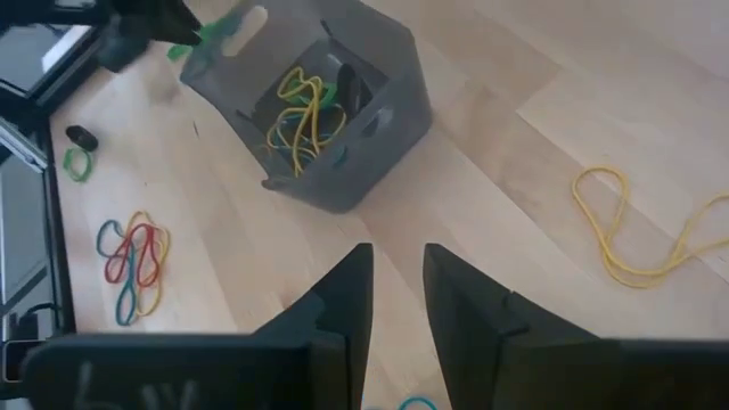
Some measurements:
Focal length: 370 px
* **left-right and up-down from the gripper axis to the dark grey bin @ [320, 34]:** 54 mm left, 85 mm up.
* **the dark grey bin forward offset from the fingertips along the gripper's pointing direction:** 318 mm.
